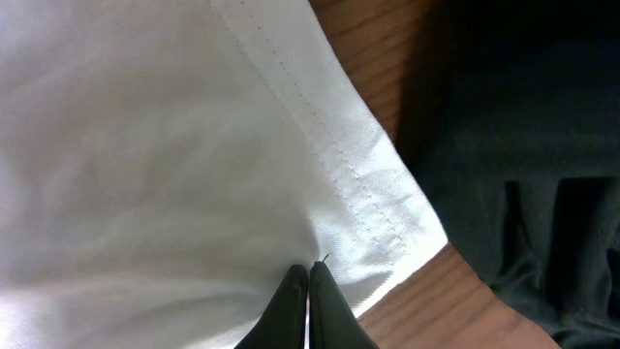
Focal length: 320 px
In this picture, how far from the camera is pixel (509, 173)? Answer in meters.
0.082 m
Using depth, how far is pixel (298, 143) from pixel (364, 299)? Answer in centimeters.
5.9 cm
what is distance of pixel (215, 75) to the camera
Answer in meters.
0.077 m
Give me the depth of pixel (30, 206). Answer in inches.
2.8 in
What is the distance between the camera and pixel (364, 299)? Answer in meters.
0.107 m
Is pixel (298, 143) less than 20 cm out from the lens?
Yes
